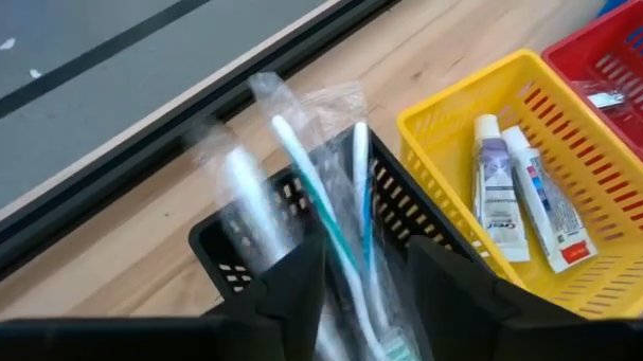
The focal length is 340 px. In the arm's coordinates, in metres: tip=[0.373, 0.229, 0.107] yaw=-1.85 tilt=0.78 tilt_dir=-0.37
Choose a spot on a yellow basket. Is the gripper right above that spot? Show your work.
Yellow basket: at (608, 287)
Spot straight below the gripper: (348, 286)
Offset right in the image ≈ 0.151 m
Offset up in the image ≈ 0.003 m
Image right, in the arm's axes = (cos(yaw), sin(yaw)) = (cos(-1.85), sin(-1.85)) = (-0.276, -0.961)
Image up, in the arm's axes = (-sin(yaw), cos(yaw)) = (0.961, -0.276)
Move = offset right × image right + offset up × image up = 0.151 × (-0.276, -0.961) + 0.003 × (0.961, -0.276) = (-0.039, -0.146) m
Target = tip + move = (0.373, 0.229) + (-0.039, -0.146) = (0.334, 0.083) m
Length of the move = √((-0.039)² + (-0.146)²) = 0.151 m
Lined up (within 0.02 m)? 0.151 ≥ 0.02, so no
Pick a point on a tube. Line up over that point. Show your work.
Tube: at (569, 248)
Spot straight below the gripper: (348, 286)
Offset right in the image ≈ 0.152 m
Offset up in the image ≈ 0.032 m
Image right, in the arm's axes = (cos(yaw), sin(yaw)) = (cos(-1.85), sin(-1.85)) = (-0.276, -0.961)
Image up, in the arm's axes = (-sin(yaw), cos(yaw)) = (0.961, -0.276)
Move = offset right × image right + offset up × image up = 0.152 × (-0.276, -0.961) + 0.032 × (0.961, -0.276) = (-0.011, -0.155) m
Target = tip + move = (0.373, 0.229) + (-0.011, -0.155) = (0.362, 0.074) m
Length of the move = √((-0.011)² + (-0.155)²) = 0.155 m
Lined up before moving (within 0.02 m)? 0.155 ≥ 0.02, so no
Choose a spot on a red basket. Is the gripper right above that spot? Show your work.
Red basket: at (615, 54)
Spot straight below the gripper: (348, 286)
Offset right in the image ≈ 0.220 m
Offset up in the image ≈ 0.186 m
Image right, in the arm's axes = (cos(yaw), sin(yaw)) = (cos(-1.85), sin(-1.85)) = (-0.276, -0.961)
Image up, in the arm's axes = (-sin(yaw), cos(yaw)) = (0.961, -0.276)
Move = offset right × image right + offset up × image up = 0.220 × (-0.276, -0.961) + 0.186 × (0.961, -0.276) = (0.118, -0.263) m
Target = tip + move = (0.373, 0.229) + (0.118, -0.263) = (0.491, -0.034) m
Length of the move = √(0.118² + (-0.263)²) = 0.288 m
Lined up (within 0.02 m)? 0.288 ≥ 0.02, so no
